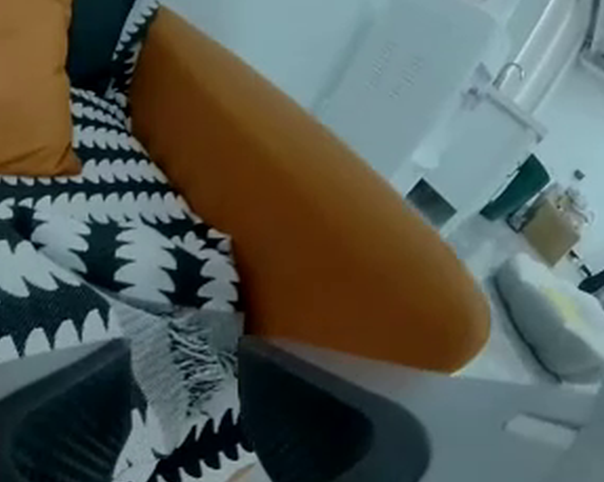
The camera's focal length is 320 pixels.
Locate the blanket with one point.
(179, 283)
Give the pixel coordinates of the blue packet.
Blue packet not visible
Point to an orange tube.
Not in view
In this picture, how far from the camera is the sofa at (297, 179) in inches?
10.0
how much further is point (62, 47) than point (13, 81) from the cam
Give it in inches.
1.6
